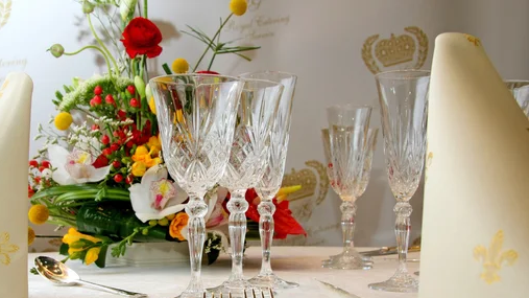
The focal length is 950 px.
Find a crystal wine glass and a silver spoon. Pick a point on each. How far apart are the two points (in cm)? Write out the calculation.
Crystal wine glass: pixel (195, 152), depth ≈ 87.3 cm
Silver spoon: pixel (73, 277), depth ≈ 99.3 cm
Gap across the image ≈ 17.9 cm
Depth gap = 99.3 − 87.3 = 12.0 cm
Straight-line distance = √(gap across the image² + depth gap²) = √(17.9² + 12.0²) = 21.6 cm
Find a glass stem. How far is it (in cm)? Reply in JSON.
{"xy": [196, 239], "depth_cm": 88.1}
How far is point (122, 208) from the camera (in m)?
1.18
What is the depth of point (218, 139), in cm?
86.9
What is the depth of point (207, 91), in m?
0.85
